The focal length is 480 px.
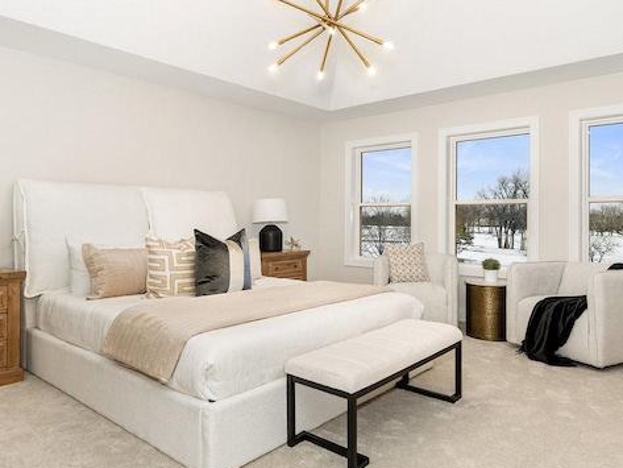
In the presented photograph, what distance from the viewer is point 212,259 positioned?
332 cm

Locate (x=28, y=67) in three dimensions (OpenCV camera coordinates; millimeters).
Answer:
(-2227, -1304, 3587)

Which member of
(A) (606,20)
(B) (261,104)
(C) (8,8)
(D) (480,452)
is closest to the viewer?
(D) (480,452)

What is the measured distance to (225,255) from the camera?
3.38 meters

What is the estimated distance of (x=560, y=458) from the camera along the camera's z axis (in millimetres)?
2380

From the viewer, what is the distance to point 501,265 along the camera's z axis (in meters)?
5.19

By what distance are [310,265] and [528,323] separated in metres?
2.99

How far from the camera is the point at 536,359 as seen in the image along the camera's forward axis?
13.1ft

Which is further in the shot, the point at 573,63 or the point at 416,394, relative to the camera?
the point at 573,63

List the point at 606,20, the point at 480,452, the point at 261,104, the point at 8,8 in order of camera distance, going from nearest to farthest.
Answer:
the point at 480,452 → the point at 8,8 → the point at 606,20 → the point at 261,104

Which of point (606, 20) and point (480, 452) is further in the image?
point (606, 20)

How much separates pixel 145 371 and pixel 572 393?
2699 millimetres

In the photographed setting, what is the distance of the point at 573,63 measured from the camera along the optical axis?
415 centimetres

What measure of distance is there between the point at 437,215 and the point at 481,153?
2.71ft

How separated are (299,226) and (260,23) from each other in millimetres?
2711

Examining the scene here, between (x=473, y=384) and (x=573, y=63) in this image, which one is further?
(x=573, y=63)

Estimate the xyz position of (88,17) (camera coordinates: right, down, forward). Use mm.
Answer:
(-1612, -1564, 3313)

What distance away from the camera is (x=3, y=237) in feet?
11.6

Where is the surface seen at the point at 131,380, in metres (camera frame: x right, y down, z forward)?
(-0.92, 0.75, 2.44)

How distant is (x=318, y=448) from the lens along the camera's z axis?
2396 millimetres

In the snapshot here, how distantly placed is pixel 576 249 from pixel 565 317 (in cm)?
105

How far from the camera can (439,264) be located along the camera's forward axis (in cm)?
517

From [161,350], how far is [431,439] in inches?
56.3
